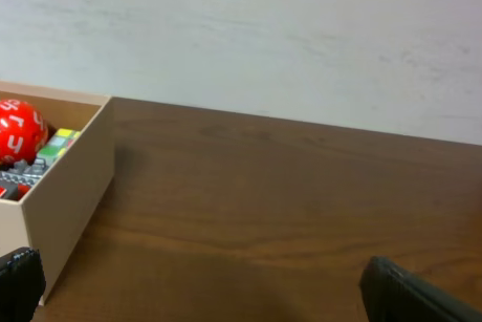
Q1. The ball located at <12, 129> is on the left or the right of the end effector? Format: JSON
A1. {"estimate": "left"}

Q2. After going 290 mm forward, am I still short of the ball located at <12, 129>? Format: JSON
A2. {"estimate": false}

